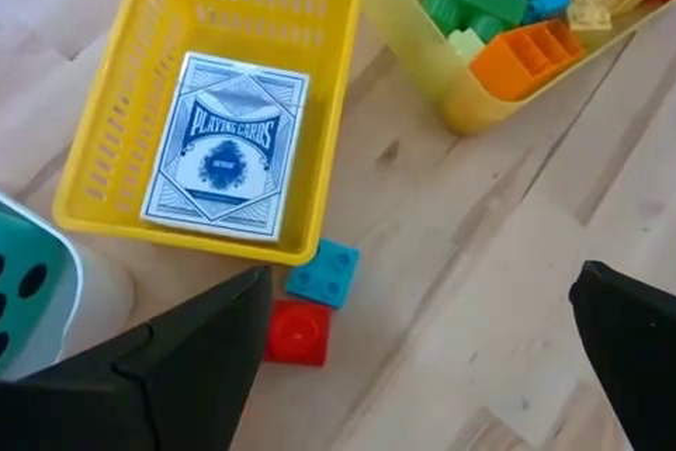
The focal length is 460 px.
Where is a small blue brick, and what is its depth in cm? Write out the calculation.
Location: (318, 283)
Endpoints: (314, 300), (331, 242)
Apparent size = √((331 − 314)² + (300 − 242)²) = 60 px
Physical size ≈ 3.1 cm
Depth = focal length × physical size / apparent size = 460 × 3.1 / 60 = 23.8 cm
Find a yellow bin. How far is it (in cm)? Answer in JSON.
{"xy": [218, 3], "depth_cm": 25.8}
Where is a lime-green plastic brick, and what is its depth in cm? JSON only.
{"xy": [465, 3], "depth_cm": 28.1}
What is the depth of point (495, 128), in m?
0.30
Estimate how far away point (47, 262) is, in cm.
21.2
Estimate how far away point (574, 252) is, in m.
0.29
